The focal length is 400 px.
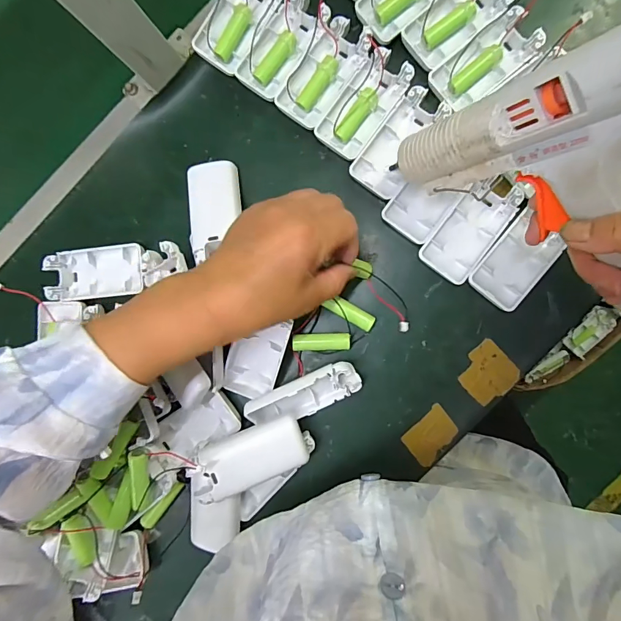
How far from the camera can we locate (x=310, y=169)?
14.01 inches

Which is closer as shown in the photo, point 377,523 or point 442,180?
point 377,523

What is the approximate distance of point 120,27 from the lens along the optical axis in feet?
0.972

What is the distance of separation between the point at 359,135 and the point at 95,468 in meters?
0.352

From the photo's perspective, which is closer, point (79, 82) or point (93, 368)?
point (93, 368)

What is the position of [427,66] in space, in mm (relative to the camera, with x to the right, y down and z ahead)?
(101, -211, 328)

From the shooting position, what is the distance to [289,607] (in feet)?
0.680

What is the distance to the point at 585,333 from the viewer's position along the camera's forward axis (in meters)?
0.745

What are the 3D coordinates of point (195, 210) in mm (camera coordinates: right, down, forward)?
(-100, -88, 354)

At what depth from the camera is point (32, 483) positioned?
24.2 centimetres

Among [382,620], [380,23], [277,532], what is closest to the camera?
[382,620]

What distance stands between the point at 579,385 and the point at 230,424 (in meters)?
0.985

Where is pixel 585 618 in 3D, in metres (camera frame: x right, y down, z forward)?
(0.130, 0.145, 0.188)

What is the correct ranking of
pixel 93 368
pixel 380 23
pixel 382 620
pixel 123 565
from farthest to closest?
pixel 123 565
pixel 380 23
pixel 93 368
pixel 382 620

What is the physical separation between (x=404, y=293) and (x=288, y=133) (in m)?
0.179

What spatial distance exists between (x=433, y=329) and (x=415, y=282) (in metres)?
0.044

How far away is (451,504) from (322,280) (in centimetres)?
16.5

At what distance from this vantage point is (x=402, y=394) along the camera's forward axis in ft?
1.150

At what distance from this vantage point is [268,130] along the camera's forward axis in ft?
1.185

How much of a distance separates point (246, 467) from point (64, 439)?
5.55 inches

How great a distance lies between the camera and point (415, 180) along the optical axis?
30.2cm

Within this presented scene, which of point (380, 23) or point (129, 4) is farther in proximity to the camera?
point (380, 23)

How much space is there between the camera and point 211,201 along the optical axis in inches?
13.84
